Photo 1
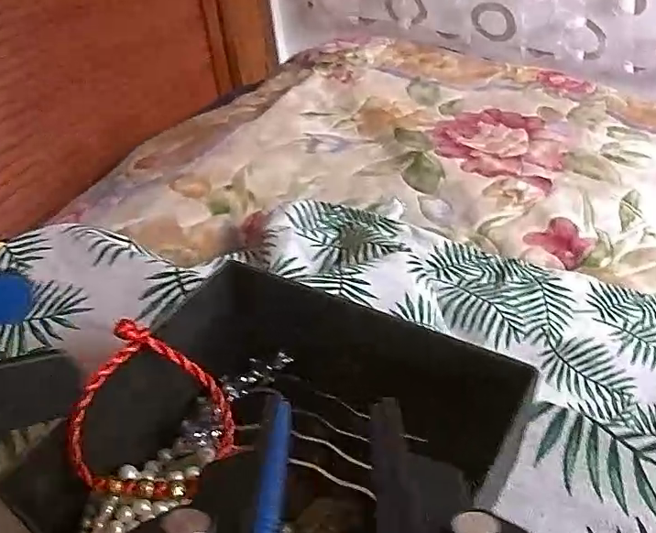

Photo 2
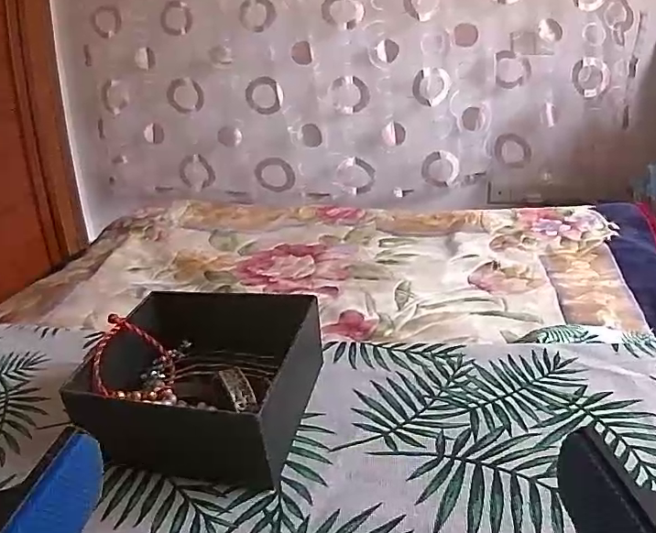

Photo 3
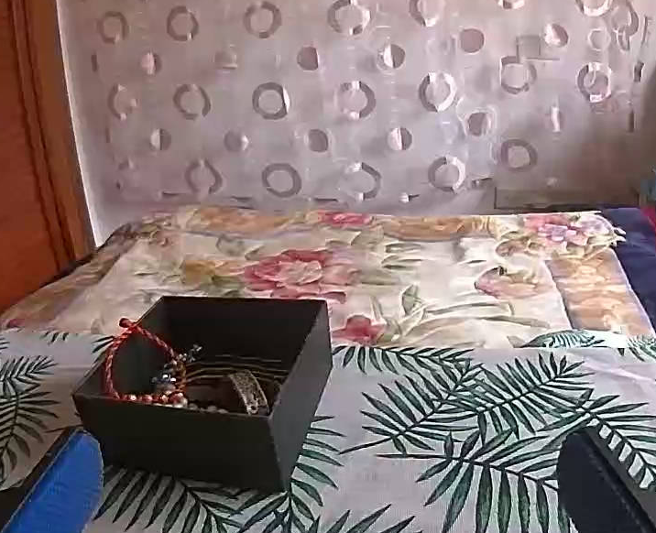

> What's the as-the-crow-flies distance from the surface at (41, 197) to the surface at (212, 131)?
98.9 centimeters
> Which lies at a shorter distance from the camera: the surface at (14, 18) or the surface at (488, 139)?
the surface at (14, 18)
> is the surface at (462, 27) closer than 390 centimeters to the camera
yes
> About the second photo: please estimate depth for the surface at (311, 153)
218.8 centimeters
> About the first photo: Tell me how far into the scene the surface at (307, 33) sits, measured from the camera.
216.4 centimeters
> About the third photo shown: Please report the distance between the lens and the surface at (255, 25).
201.8 centimeters
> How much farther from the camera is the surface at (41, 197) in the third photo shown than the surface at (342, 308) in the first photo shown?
114.0 centimeters
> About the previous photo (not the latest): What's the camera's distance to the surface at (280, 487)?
29.4 centimeters
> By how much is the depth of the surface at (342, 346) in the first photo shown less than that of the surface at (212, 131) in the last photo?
201.0 centimeters
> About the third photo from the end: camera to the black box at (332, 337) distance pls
20.3 centimeters
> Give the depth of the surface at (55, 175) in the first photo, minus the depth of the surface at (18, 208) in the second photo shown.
-31.1 centimeters
